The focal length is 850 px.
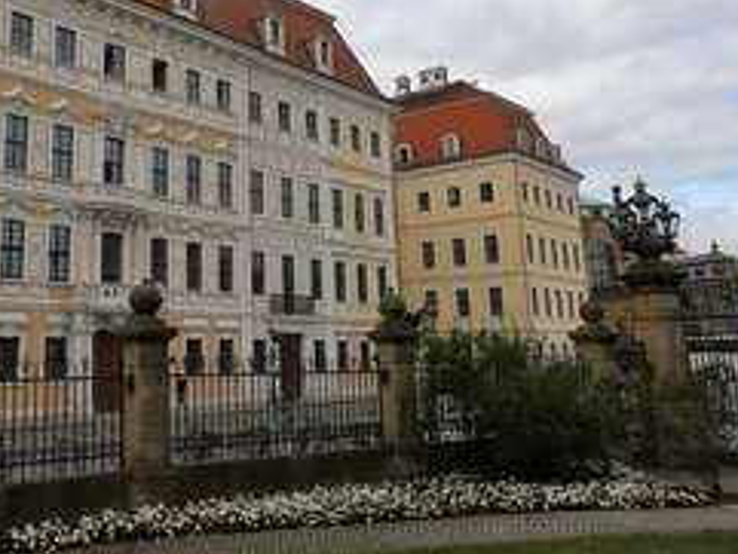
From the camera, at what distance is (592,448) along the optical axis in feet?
49.3

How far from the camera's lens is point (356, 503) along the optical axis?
12326 millimetres

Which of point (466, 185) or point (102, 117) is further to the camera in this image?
point (466, 185)

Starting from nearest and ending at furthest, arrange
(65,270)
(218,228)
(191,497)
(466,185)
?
(191,497) < (65,270) < (218,228) < (466,185)

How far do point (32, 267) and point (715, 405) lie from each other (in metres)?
20.1

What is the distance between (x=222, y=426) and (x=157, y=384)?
328cm

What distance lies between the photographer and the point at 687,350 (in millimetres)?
17444

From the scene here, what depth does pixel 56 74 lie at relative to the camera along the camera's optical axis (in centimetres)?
2811

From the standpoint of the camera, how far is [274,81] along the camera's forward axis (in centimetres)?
3909

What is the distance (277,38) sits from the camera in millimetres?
39529

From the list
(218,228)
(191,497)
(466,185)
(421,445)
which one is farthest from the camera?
(466,185)

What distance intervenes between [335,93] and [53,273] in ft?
65.2

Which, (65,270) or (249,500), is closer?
(249,500)

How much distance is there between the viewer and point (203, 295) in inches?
1333

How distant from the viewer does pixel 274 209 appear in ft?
126

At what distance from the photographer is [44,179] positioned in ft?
90.3

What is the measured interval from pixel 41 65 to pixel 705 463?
75.0 feet

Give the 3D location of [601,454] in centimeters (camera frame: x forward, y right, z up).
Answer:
(1519, 347, -270)

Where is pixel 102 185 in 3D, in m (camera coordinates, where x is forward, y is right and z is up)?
(29.39, -9.58, 3.25)

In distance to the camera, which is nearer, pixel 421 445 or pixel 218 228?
pixel 421 445

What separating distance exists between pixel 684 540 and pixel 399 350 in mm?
5098

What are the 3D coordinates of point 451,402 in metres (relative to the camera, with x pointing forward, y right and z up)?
(15.89, 1.27, -2.10)

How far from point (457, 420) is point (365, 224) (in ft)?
95.6
